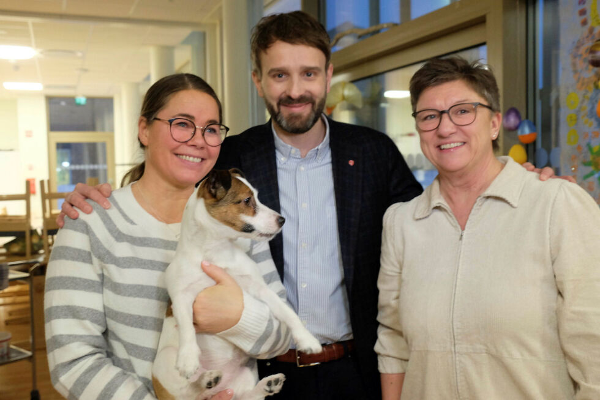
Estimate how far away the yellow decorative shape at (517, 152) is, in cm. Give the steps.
Edge pixels: (519, 143), (519, 163)
Physical size ≈ 9.6 cm
Apparent size = 163 − 143 = 20 px
Focal length ≈ 520 px
Depth = focal length × physical size / apparent size = 520 × 9.6 / 20 = 249.6 cm
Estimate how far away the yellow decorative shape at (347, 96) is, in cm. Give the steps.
Edge pixels: (326, 100), (362, 99)
Physical size ≈ 27.6 cm
Apparent size = √((362 − 326)² + (100 − 99)²) = 36 px
Depth = focal length × physical size / apparent size = 520 × 27.6 / 36 = 398.7 cm
